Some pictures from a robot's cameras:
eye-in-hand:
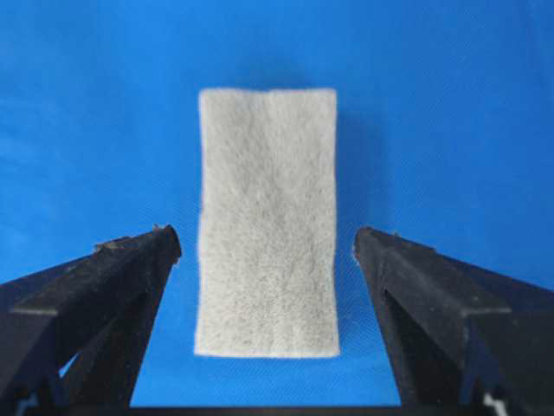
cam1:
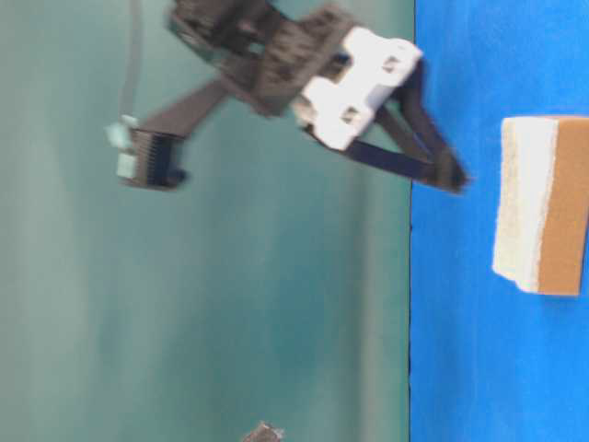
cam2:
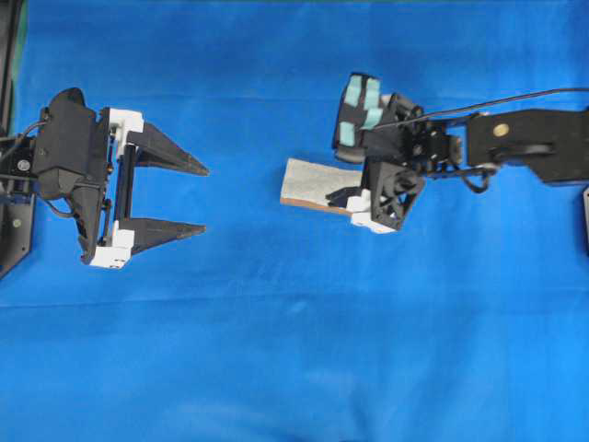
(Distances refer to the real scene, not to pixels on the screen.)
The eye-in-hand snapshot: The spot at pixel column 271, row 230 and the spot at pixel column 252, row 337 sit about 1.8 inches from each other.
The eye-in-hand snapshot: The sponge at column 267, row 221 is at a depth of 9.4 inches.
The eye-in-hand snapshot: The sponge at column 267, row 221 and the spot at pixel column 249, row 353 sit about 2.2 inches from each other.
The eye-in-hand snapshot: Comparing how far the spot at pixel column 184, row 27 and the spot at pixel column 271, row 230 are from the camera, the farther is the spot at pixel column 184, row 27.
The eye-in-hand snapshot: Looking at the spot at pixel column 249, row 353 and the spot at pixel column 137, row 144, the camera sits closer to the spot at pixel column 249, row 353.
